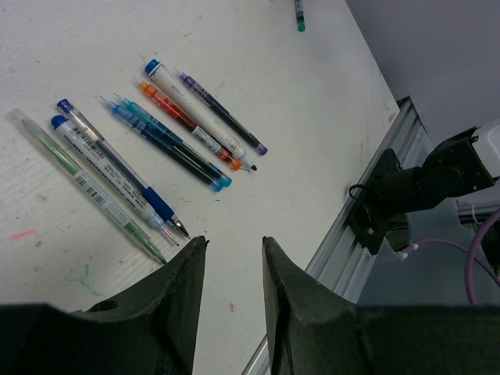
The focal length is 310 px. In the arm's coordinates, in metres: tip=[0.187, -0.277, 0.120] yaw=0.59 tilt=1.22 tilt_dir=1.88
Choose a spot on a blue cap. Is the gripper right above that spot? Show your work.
Blue cap: pixel (58, 120)
Where the gripper would land: (155, 253)
Gap right in the image ≈ -0.077 m
Gap up in the image ≈ 0.083 m
Image right, in the arm's axes = (cos(yaw), sin(yaw)) = (cos(0.59), sin(0.59)) = (0.831, 0.556)
Image up, in the arm's axes = (-sin(yaw), cos(yaw)) = (-0.556, 0.831)
Move = gap right × image right + gap up × image up = -0.077 × (0.831, 0.556) + 0.083 × (-0.556, 0.831) = (-0.110, 0.026) m
Target = tip + move = (0.187, -0.277) + (-0.110, 0.026) = (0.077, -0.251) m
Distance to move = √((-0.110)² + 0.026²) = 0.113 m
Lined up (within 0.02 m)? 0.113 ≥ 0.02, so no
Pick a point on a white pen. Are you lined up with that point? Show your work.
White pen: pixel (157, 72)
Where the gripper would land: (155, 253)
Gap right in the image ≈ -0.016 m
Gap up in the image ≈ 0.148 m
Image right, in the arm's axes = (cos(yaw), sin(yaw)) = (cos(0.59), sin(0.59)) = (0.831, 0.556)
Image up, in the arm's axes = (-sin(yaw), cos(yaw)) = (-0.556, 0.831)
Move = gap right × image right + gap up × image up = -0.016 × (0.831, 0.556) + 0.148 × (-0.556, 0.831) = (-0.096, 0.114) m
Target = tip + move = (0.187, -0.277) + (-0.096, 0.114) = (0.091, -0.163) m
Distance to move = √((-0.096)² + 0.114²) = 0.149 m
Lined up (within 0.02 m)? 0.149 ≥ 0.02, so no
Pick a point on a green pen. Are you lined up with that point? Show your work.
Green pen: pixel (30, 128)
Where the gripper would land: (155, 253)
Gap right in the image ≈ -0.091 m
Gap up in the image ≈ 0.073 m
Image right, in the arm's axes = (cos(yaw), sin(yaw)) = (cos(0.59), sin(0.59)) = (0.831, 0.556)
Image up, in the arm's axes = (-sin(yaw), cos(yaw)) = (-0.556, 0.831)
Move = gap right × image right + gap up × image up = -0.091 × (0.831, 0.556) + 0.073 × (-0.556, 0.831) = (-0.116, 0.010) m
Target = tip + move = (0.187, -0.277) + (-0.116, 0.010) = (0.071, -0.267) m
Distance to move = √((-0.116)² + 0.010²) = 0.116 m
Lined up (within 0.02 m)? 0.116 ≥ 0.02, so no
